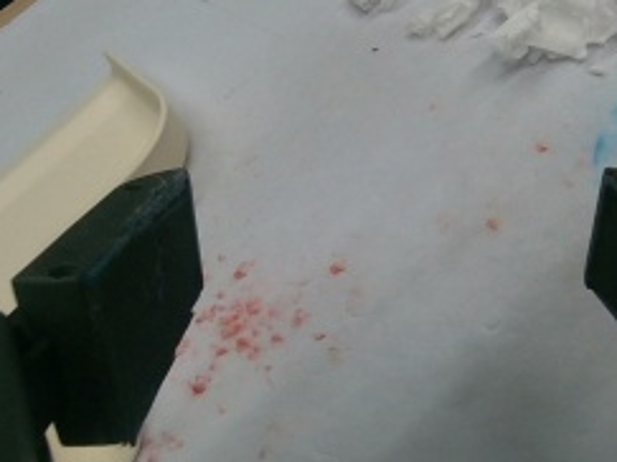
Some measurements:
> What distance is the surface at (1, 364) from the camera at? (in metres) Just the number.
0.068
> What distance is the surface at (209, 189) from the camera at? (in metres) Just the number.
0.202
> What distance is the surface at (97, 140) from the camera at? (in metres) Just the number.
0.247
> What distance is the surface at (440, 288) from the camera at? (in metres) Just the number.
0.142
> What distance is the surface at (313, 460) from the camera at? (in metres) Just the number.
0.130
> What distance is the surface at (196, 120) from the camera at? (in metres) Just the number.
0.230
